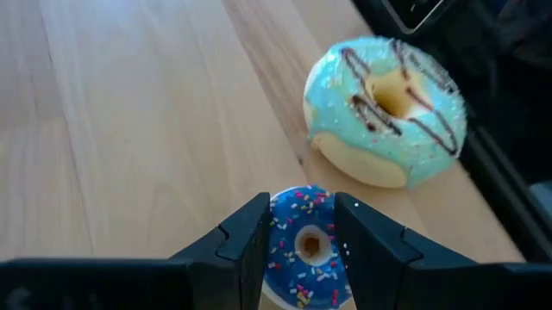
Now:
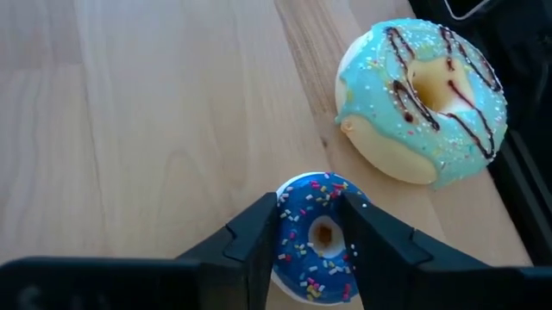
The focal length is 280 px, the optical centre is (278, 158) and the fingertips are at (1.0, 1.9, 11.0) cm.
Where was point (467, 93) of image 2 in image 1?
[425, 97]
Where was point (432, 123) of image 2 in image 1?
[394, 129]
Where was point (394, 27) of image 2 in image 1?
[347, 48]
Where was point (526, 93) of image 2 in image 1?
[482, 90]
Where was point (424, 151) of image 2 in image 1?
[391, 156]
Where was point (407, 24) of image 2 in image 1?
[359, 43]
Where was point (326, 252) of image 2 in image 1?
[313, 261]
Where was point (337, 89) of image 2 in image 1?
[305, 110]
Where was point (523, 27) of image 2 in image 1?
[468, 33]
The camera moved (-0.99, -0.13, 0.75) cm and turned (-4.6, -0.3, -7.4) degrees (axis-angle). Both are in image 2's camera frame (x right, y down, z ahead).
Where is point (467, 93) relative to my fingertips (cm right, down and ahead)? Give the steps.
Same point in image 1: (425, 97)
Lens distortion: small
Without the rotation = (425, 97) rotated by (4.6, 0.3, 7.4) degrees = (438, 93)
Disparity in x = 438 - 467 = -29 px
Pixels from centre = 438 - 278 = 160 px
Depth = (focal length × move right - pixels from centre × move ahead) / disparity = (280 × (-0.99) - 160 × 0.75) / (-29) = (-277.2 - 120) / (-29) = -397.2 / (-29) = 13.7 cm
Right of the camera ≈ 9.4 cm
Down from the camera ≈ -3.2 cm
From the fingertips = (right, down, depth) - fingertips = (9.4, -3.2, 13.7) - (1.0, 1.9, 11.0) = (8.4, -5.1, 2.7) cm
Between the fingers? no
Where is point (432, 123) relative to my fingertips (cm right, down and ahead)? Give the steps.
Same point in image 1: (394, 129)
Lens distortion: small
Without the rotation = (394, 129) rotated by (4.6, 0.3, 7.4) degrees = (401, 122)
Disparity in x = 401 - 432 = -31 px
Pixels from centre = 401 - 278 = 123 px
Depth = (focal length × move right - pixels from centre × move ahead) / disparity = (280 × (-0.99) - 123 × 0.75) / (-31) = (-277.2 - 92.25) / (-31) = -369.45 / (-31) = 11.9 cm
Right of the camera = (x - centre x) × depth / focal length = (432 - 278) × 11.9 / 280 = 6.5 cm
Down from the camera = (y - centre y) × depth / focal length = (123 - 158) × 11.9 / 280 = -1.5 cm
From the fingertips = (right, down, depth) - fingertips = (6.5, -1.5, 11.9) - (1.0, 1.9, 11.0) = (5.5, -3.4, 0.9) cm
Between the fingers? no
